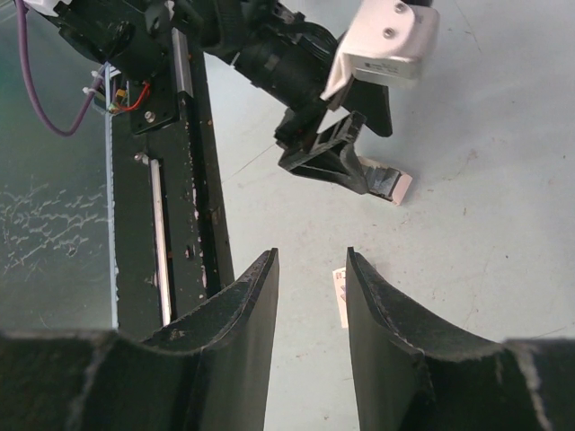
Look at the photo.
<question>I need to know which is nearer the camera, the point at (349, 400) or the point at (207, 346). Reply in plain English.</question>
<answer>The point at (207, 346) is closer.</answer>
<question>distance camera the point at (462, 25)
Reply in plain English.</question>
<answer>Roughly 0.393 meters.</answer>
<question>What is the distance between the point at (349, 400) and the point at (462, 25), measured point to point? Reply in plain English.</question>
<answer>Roughly 0.391 meters in a straight line.</answer>
<question>Compute the norm of the vector from the point at (104, 377) to the point at (148, 125). Reply in plain English.</question>
<answer>Around 0.527 meters.</answer>
<question>which is nearer, the point at (353, 39) or the point at (300, 21)
Reply in plain English.</question>
<answer>The point at (353, 39) sits closer.</answer>
<question>What is the range offset of the point at (148, 125) behind the point at (104, 377)? Reply in plain English.</question>
<answer>Looks like 0.483 meters.</answer>
<question>what is distance between the point at (353, 39) and the point at (300, 21)
Reply in plain English.</question>
<answer>About 0.068 meters apart.</answer>
